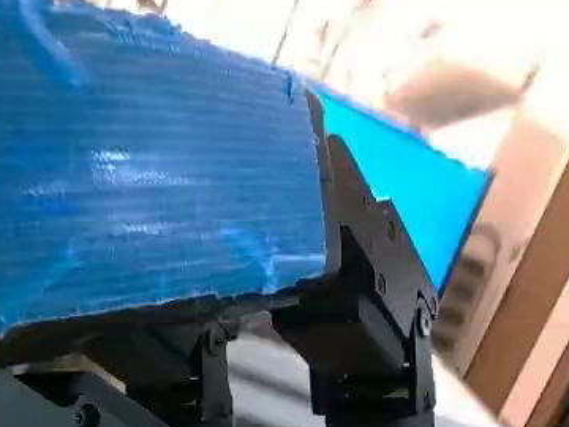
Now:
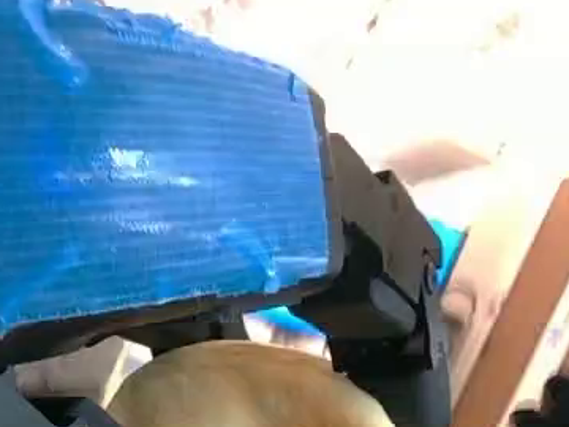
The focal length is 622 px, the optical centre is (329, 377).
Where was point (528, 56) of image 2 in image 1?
out of view
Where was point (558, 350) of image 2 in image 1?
out of view
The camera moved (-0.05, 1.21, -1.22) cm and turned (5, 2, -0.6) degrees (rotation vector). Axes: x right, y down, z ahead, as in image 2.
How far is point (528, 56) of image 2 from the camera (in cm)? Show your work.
In image 1: out of view, so can't triangulate
Depth ≈ 354.7 cm
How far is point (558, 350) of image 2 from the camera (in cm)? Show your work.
In image 1: out of view, so can't triangulate
Depth ≈ 335.2 cm
